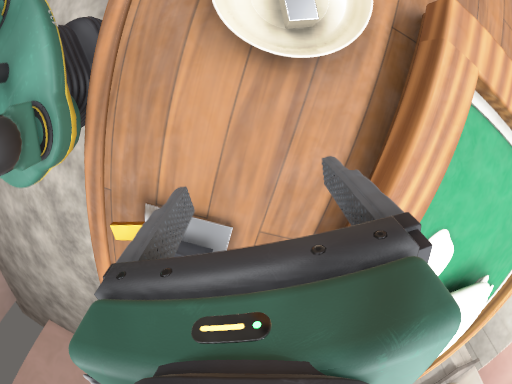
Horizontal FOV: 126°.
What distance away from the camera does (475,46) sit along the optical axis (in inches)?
8.43

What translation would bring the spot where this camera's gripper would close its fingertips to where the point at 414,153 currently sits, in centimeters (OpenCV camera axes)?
(25.1, -5.5, 11.9)

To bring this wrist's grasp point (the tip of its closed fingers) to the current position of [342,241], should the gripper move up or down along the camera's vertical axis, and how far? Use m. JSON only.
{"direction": "down", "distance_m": 0.021}

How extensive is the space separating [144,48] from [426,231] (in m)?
0.724

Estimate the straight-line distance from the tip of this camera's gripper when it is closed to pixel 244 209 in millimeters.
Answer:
303

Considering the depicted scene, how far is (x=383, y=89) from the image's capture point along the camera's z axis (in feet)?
1.224

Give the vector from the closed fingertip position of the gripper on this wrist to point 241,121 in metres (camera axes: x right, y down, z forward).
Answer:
(-0.026, -0.123, 0.223)

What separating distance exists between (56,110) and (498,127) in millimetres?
972

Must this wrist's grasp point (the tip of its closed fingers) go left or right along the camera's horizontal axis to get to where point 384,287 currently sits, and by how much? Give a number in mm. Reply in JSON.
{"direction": "right", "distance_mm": 31}

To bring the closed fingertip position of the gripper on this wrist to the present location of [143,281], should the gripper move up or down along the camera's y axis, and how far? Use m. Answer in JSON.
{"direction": "down", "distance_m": 0.036}

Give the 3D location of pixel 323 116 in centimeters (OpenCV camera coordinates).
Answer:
(12.5, -13.9, 40.2)

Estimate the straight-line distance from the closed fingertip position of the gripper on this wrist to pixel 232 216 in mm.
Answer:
316

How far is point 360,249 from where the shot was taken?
0.062m

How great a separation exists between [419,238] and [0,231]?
12.639 feet

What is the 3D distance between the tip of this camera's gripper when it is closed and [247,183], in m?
0.275

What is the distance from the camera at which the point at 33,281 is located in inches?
80.44

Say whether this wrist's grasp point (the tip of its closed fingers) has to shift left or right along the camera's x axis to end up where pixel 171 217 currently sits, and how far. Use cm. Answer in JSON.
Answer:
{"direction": "left", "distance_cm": 5.6}

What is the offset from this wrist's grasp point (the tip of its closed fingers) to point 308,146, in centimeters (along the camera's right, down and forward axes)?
(10.0, -8.1, 24.1)

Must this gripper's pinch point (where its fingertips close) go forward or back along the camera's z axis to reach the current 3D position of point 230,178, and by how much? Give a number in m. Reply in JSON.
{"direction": "forward", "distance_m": 0.270}

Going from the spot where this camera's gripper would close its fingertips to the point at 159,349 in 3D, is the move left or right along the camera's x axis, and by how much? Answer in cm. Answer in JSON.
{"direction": "left", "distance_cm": 2.2}
